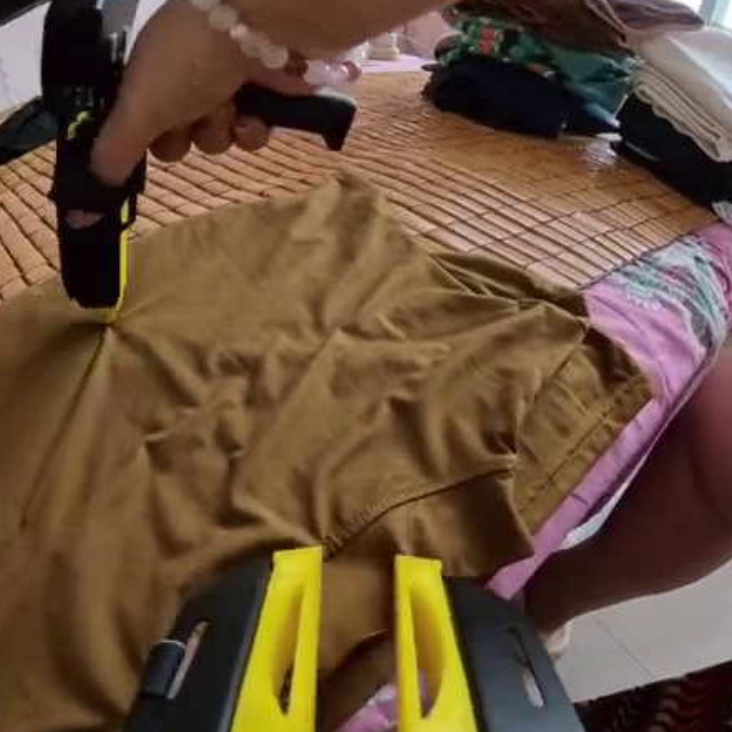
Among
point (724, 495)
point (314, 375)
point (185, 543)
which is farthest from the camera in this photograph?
point (724, 495)

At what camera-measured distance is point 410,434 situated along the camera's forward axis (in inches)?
9.67

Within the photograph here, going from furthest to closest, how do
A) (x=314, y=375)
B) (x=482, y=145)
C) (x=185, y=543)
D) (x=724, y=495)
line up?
(x=482, y=145)
(x=724, y=495)
(x=314, y=375)
(x=185, y=543)

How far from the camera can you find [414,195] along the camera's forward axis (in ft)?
1.69

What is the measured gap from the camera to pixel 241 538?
7.53 inches

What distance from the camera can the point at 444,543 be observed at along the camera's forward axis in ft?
0.69

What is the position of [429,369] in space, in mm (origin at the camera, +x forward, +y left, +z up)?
(277, -36, -1)

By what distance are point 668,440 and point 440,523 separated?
1.384 ft

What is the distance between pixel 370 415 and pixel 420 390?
0.03 meters

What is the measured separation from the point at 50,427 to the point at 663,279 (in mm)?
558

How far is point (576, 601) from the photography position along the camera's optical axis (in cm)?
61.4

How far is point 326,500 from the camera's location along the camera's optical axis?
21.3 cm

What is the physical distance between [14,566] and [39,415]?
9.7 centimetres

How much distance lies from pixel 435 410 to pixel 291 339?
3.94 inches

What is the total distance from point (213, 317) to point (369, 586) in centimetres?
20.1

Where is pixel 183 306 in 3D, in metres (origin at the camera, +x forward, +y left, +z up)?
(0.312, 0.121, 0.046)

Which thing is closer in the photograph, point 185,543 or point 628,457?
point 185,543

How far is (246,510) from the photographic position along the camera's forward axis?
202mm

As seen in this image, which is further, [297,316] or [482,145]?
[482,145]

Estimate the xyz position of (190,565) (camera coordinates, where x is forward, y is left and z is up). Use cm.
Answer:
(18.1, 7.8, -8.2)

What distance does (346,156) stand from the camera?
61.4 cm

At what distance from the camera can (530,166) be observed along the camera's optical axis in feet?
2.16
